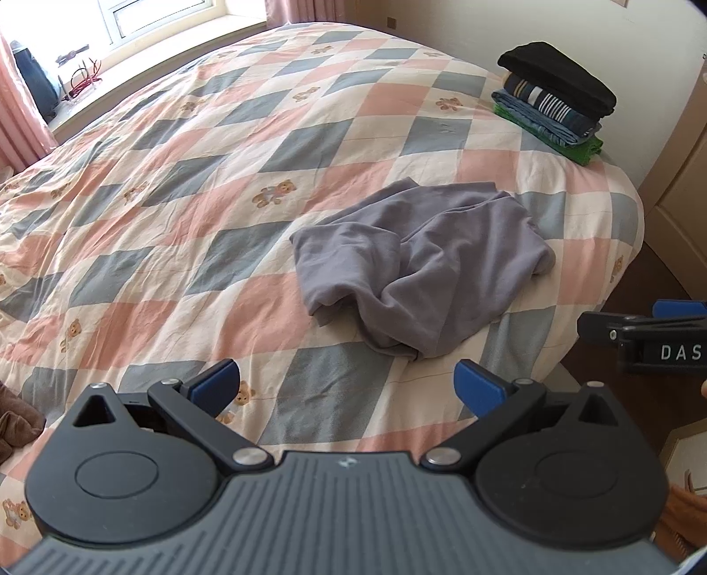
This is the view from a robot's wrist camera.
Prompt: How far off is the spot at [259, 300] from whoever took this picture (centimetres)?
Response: 46.0 cm

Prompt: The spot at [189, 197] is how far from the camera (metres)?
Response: 0.609 m

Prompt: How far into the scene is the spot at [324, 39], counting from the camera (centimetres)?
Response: 99.4 cm

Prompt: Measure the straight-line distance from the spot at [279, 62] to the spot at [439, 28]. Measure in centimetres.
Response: 134.7 cm

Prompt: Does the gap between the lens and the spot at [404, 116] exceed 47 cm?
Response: yes

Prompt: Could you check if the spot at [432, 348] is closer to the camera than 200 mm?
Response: no

